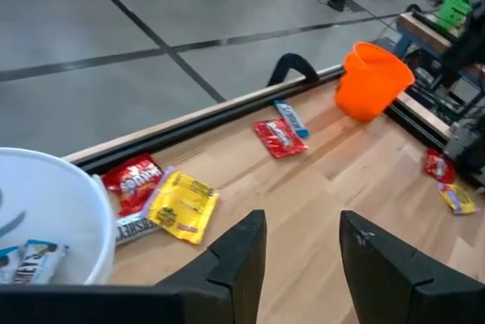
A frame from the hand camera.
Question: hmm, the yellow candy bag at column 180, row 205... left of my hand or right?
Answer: Looks like left.

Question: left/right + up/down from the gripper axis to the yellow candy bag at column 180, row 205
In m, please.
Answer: It's 0.127 m to the left and 0.104 m down.

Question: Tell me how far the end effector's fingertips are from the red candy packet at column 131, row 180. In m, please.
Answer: Approximately 0.307 m.

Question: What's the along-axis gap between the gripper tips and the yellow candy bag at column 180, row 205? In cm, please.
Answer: It's 23.1 cm.

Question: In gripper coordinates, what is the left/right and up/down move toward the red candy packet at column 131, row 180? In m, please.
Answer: The alignment correction needed for the red candy packet at column 131, row 180 in the gripper frame is 0.182 m to the left and 0.075 m down.

